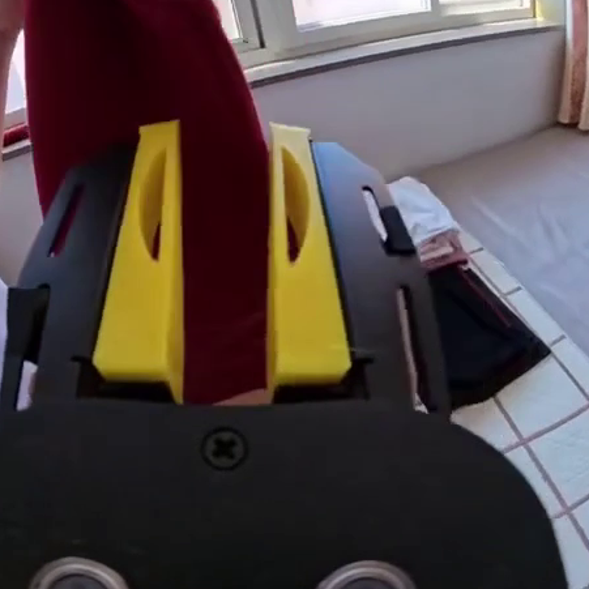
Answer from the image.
**I want to know how far the spot at (371, 79) is from the spot at (489, 75). Measure in centimetres.**
56.1

**Please report the distance between the lens and the spot at (540, 281). Measure in centimetres.**
94.1

**Depth reading at the spot at (348, 37), in centimetres?**
108.0

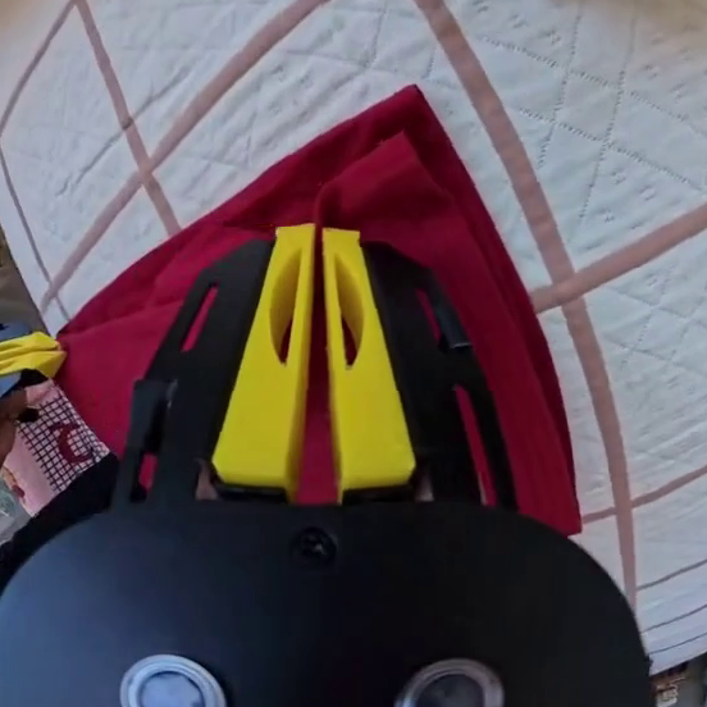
**I want to know how far the spot at (217, 8) is from the spot at (454, 4). Measure in centimetres.**
13.6

**Please report the distance between the lens and the spot at (78, 438). Measure in centimetres.**
90.1

**Depth reading at the spot at (217, 8), in centimetres?**
13.0

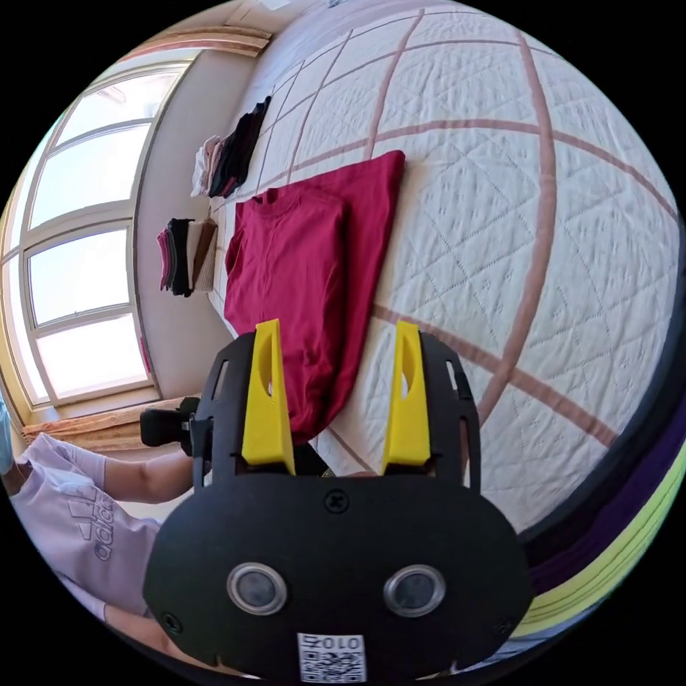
**I want to know how far the spot at (364, 344) is from the spot at (452, 266). Measure in centimetres.**
13.0

**Please report the distance between the lens and the spot at (496, 283). Measure in centimetres.**
13.0

**Depth reading at the spot at (364, 344), in centimetres?**
24.2

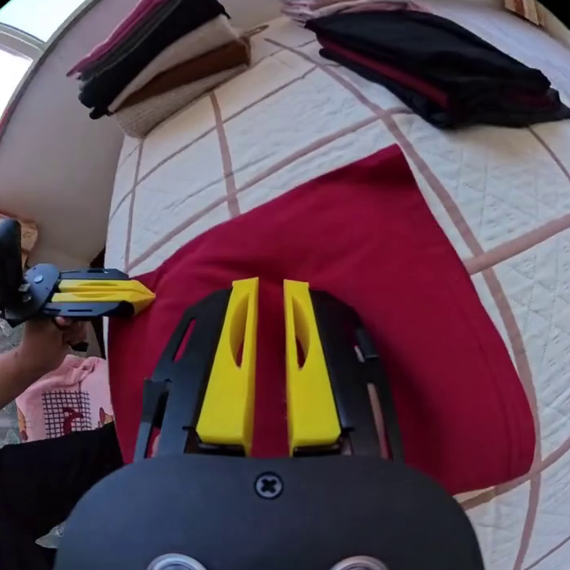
**I want to know how far the spot at (137, 335) is from the spot at (471, 325). Measure in centimetres.**
32.6

**Please report the distance between the lens and the spot at (404, 318). Measure in centimetres.**
15.1

**Depth reading at the spot at (458, 402), in centimetres?**
12.0

